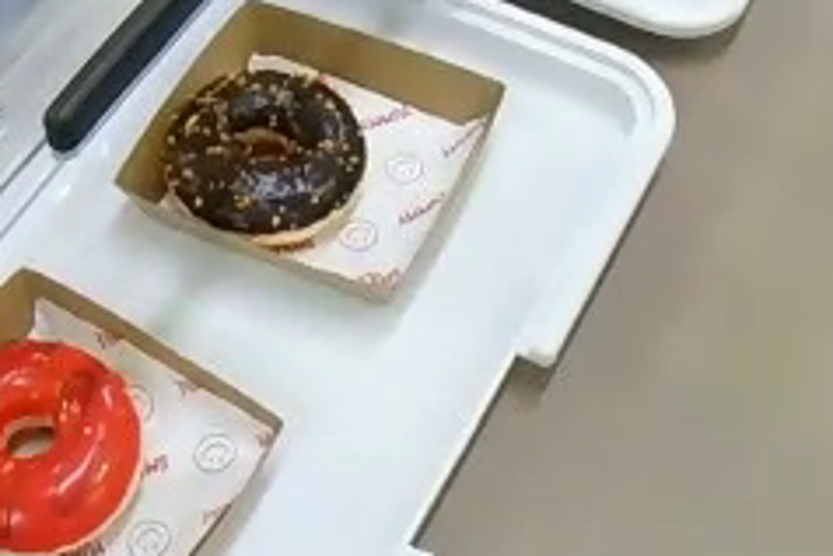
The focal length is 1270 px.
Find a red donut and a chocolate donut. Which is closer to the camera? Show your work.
Red donut: pixel (33, 449), depth ≈ 50.1 cm
Chocolate donut: pixel (264, 152), depth ≈ 57.4 cm
Depths: 50.1 < 57.4
Answer: red donut
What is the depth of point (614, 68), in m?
0.623
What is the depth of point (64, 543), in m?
0.470
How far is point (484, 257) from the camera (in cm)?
57.8
